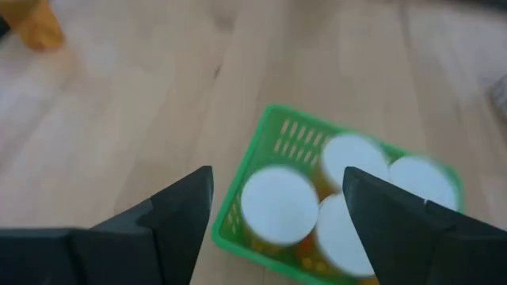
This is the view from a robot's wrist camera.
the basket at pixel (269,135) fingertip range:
9.7 cm.
